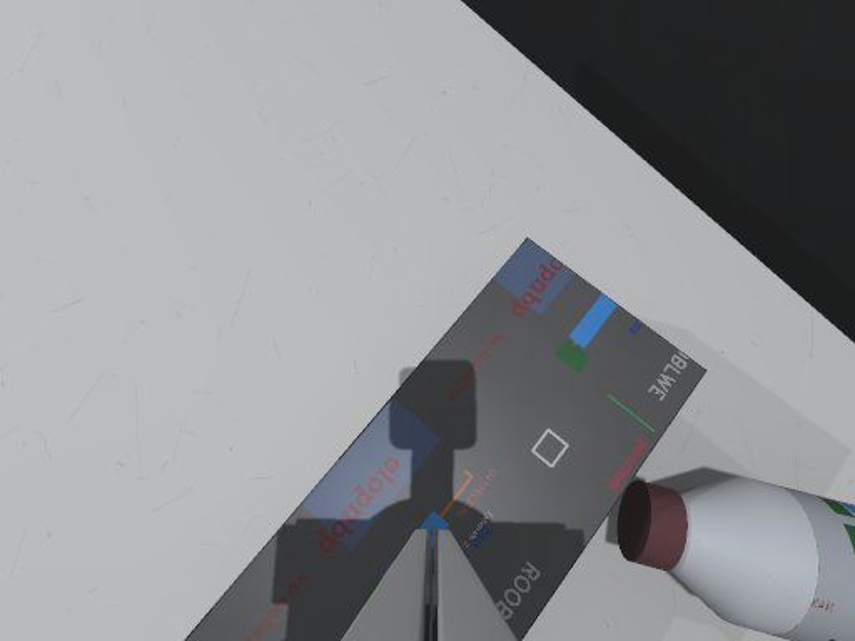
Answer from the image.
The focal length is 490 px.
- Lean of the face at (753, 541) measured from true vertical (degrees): 60
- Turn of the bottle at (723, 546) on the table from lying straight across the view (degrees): 14
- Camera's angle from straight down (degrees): 15
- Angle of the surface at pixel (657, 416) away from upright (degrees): 90
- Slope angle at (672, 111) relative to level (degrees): 90
